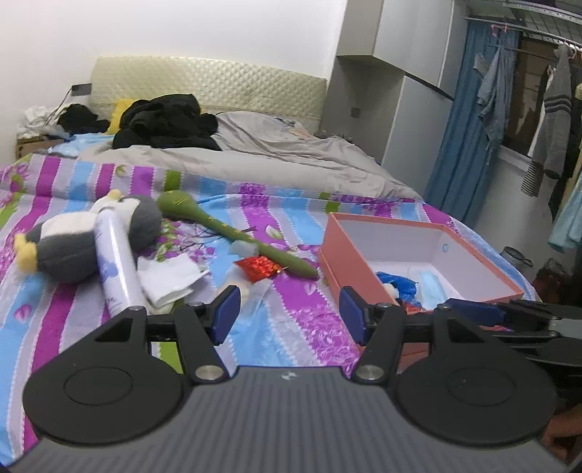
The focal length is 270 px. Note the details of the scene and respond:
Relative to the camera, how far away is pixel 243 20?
162.1 centimetres

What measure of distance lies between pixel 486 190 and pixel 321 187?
2040 millimetres

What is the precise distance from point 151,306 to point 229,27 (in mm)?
2081

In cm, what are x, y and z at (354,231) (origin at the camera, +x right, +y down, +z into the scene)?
(14.4, 0.6, 59.5)

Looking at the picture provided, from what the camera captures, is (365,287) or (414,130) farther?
(414,130)

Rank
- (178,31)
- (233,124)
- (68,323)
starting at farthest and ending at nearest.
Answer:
(178,31)
(233,124)
(68,323)

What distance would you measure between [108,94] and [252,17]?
48.37 inches

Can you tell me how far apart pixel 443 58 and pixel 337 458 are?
2.672 meters

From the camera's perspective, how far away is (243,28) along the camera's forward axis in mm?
1661

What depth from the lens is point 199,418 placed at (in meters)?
0.042

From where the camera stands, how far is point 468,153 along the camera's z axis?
2024 mm

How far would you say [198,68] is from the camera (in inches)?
64.96

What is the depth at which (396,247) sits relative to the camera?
2.100 ft

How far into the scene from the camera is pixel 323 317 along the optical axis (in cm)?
43.9

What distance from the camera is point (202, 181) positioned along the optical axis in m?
0.745

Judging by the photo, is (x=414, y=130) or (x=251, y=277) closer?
(x=251, y=277)

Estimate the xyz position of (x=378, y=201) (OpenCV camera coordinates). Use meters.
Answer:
(0.312, -0.096, 0.926)

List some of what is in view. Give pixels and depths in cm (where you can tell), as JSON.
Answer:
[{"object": "folded white cloth", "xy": [168, 278], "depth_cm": 43.1}, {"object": "grey duvet", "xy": [273, 156]}, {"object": "padded headboard", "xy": [207, 84], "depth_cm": 173.1}, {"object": "grey wardrobe", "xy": [393, 91], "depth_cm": 189.2}, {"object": "long green plush", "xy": [231, 231], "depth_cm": 60.1}, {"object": "red foil wrapper", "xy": [258, 267], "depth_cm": 51.1}]
